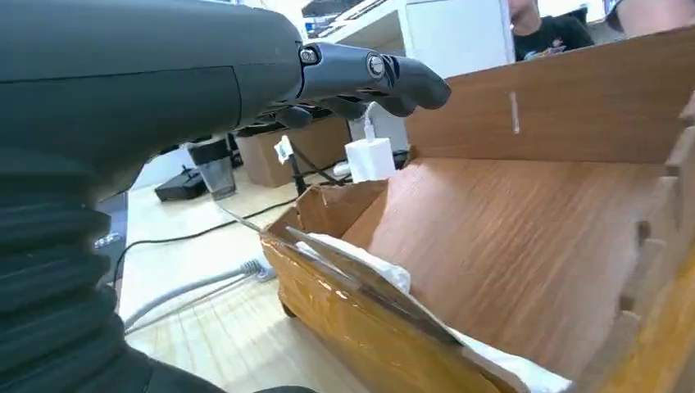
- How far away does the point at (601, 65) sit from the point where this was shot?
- Close to 17.5 centimetres.
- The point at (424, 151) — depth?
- 29.6 centimetres or so.
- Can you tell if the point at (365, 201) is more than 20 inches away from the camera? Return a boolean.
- false
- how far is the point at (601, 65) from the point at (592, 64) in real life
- Close to 0.4 centimetres.
